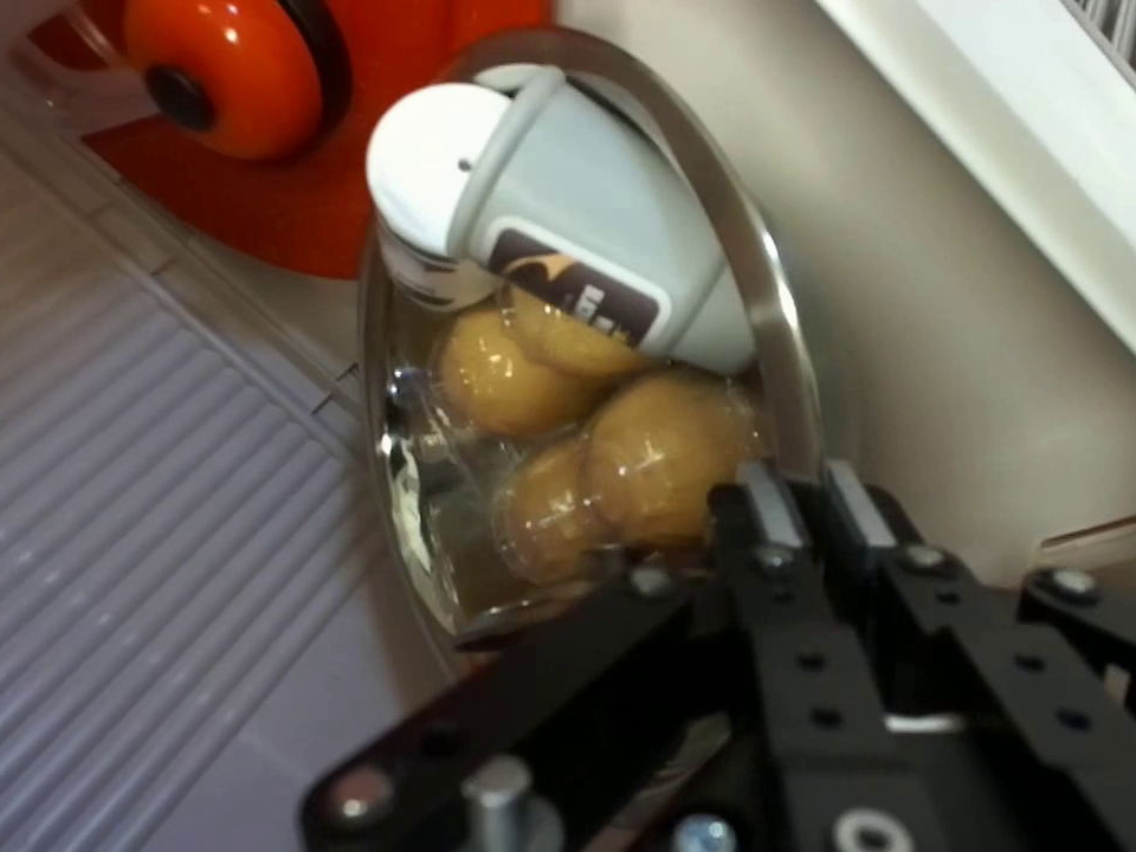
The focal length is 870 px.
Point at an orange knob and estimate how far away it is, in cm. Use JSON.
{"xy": [227, 76], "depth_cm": 28.3}
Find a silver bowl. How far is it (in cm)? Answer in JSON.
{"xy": [773, 296], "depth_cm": 15.8}
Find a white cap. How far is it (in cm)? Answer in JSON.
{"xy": [426, 168], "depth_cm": 18.5}
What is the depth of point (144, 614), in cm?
36.9
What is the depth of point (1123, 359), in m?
0.215
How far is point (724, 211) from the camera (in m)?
0.163
